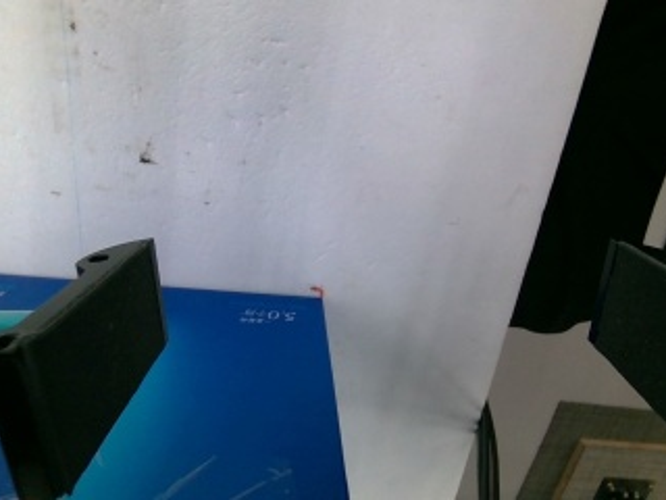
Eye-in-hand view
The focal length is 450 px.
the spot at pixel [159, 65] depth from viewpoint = 24.6 centimeters
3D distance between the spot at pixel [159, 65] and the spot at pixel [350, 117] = 11.0 centimeters
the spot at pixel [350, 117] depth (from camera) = 26.7 centimeters
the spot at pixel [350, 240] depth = 29.5 centimeters
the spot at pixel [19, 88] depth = 24.4 centimeters
